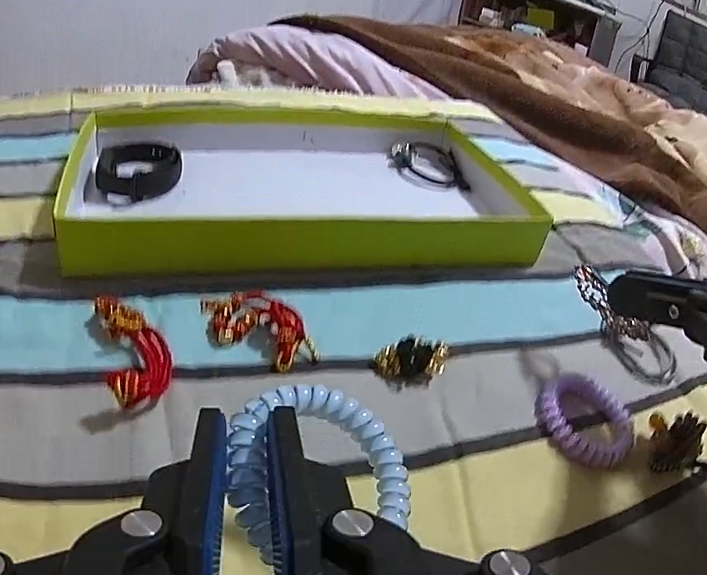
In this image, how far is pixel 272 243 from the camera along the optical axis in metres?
0.242

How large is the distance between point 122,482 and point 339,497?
0.102 m

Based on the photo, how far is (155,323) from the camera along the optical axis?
0.693 feet

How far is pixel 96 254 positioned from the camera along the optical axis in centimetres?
21.7

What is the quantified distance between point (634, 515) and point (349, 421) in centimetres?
14.6

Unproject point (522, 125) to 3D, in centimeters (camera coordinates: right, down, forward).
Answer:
(25.7, -23.2, 70.2)

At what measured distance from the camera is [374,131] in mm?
388

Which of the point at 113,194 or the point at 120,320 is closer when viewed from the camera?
the point at 120,320

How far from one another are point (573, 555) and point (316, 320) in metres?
0.152

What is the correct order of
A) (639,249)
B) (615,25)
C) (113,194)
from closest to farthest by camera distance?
1. (113,194)
2. (639,249)
3. (615,25)

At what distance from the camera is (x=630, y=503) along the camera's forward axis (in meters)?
0.186

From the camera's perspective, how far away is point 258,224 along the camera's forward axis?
0.233 meters

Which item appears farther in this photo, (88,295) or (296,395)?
(88,295)

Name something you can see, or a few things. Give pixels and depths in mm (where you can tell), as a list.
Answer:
- green tray (302, 243): 248 mm
- pale blue coil hair tie (360, 426)

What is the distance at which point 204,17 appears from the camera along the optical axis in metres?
1.311

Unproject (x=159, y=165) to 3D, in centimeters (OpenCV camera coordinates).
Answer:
(-11.5, -7.5, 28.8)

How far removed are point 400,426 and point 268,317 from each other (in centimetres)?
7.4

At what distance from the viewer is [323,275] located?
262 mm
